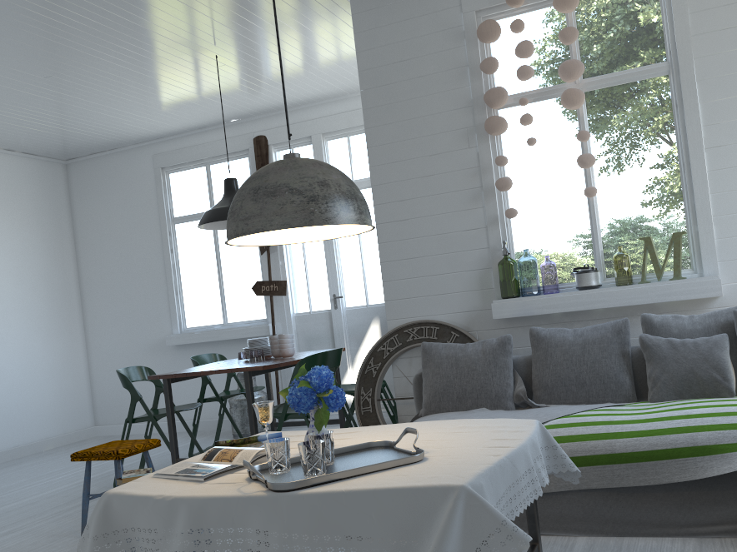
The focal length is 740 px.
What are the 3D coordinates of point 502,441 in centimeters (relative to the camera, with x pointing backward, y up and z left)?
(-278, -63, -51)

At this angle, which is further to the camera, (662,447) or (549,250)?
(549,250)

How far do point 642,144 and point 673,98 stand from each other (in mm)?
346

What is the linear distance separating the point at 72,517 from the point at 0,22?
3675mm

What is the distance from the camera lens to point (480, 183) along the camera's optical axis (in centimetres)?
536

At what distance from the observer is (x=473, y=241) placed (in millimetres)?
5384

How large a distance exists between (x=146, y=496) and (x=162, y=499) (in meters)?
0.08

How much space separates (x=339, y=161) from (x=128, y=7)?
3.32m

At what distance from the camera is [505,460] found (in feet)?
8.24

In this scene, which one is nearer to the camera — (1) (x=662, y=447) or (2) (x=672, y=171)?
(1) (x=662, y=447)

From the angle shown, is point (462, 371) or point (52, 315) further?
point (52, 315)

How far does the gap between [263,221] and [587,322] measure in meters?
3.08

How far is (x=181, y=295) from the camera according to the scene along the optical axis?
9.31 m

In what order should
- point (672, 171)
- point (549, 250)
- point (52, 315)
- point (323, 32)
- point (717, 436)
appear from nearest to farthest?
point (717, 436) → point (672, 171) → point (549, 250) → point (323, 32) → point (52, 315)

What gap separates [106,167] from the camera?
31.8 feet

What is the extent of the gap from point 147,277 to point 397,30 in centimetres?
523

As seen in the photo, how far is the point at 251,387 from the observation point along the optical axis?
568cm

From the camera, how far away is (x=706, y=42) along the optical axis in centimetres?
478

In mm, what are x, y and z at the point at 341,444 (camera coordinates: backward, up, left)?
(-3106, -712, 114)

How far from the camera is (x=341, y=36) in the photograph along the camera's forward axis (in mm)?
6569

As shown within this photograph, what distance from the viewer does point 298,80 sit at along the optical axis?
766cm

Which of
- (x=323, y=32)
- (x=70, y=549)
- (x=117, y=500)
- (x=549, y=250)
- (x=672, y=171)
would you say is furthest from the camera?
(x=323, y=32)

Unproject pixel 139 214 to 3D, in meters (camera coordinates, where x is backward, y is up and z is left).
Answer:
(-9.49, 0.78, 2.90)
